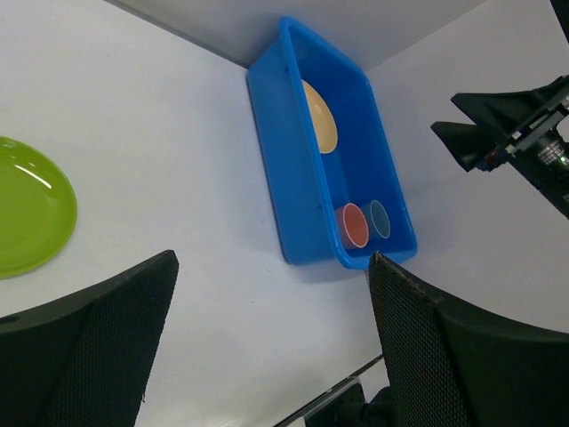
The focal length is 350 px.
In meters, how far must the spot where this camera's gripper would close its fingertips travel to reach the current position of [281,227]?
0.534

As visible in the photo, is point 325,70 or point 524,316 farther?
point 325,70

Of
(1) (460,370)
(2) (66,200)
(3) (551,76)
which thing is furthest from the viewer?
(3) (551,76)

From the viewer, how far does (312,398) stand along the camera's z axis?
0.630 meters

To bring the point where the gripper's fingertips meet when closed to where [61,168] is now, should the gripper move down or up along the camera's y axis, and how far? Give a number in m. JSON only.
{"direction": "up", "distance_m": 0.075}

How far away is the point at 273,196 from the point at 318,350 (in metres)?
0.317

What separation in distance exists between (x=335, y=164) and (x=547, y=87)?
579mm

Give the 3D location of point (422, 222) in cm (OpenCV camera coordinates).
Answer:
(33.8, 1.4, 85.1)

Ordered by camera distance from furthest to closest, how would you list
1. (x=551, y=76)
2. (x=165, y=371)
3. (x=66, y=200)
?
(x=551, y=76), (x=165, y=371), (x=66, y=200)

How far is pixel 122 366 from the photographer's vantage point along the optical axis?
0.100 meters

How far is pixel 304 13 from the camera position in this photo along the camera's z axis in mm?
697

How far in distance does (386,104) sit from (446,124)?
1.489 ft

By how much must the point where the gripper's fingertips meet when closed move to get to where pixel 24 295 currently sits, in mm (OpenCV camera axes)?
(-261, 64, 205)

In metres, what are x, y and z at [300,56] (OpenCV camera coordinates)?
(0.035, -0.359, 0.778)

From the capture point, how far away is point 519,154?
41.4 centimetres

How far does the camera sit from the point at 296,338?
2.114ft

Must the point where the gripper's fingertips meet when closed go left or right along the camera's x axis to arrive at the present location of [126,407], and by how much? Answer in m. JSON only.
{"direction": "left", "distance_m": 0.041}

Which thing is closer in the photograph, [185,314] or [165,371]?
[165,371]

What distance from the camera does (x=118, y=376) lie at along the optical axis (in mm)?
98

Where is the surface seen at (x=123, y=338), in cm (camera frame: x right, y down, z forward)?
(-4.7, 3.5, 10.1)

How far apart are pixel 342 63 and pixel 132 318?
855 mm

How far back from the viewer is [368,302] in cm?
88.5

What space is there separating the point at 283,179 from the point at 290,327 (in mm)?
279

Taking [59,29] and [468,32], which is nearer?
[59,29]

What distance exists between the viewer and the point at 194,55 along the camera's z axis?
2.167 ft

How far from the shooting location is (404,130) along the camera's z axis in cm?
88.5
